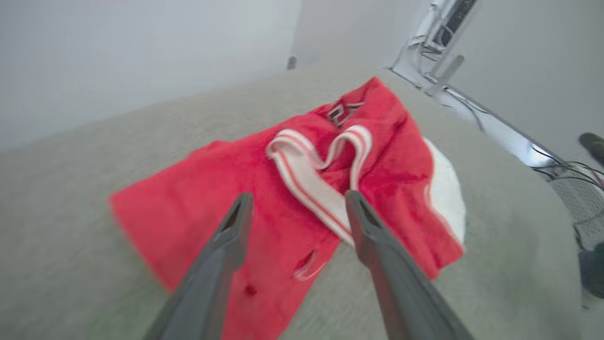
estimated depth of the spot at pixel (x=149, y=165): 8 in.
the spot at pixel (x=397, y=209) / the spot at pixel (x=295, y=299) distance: 4 in.
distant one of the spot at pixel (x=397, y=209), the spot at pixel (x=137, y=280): The spot at pixel (x=397, y=209).
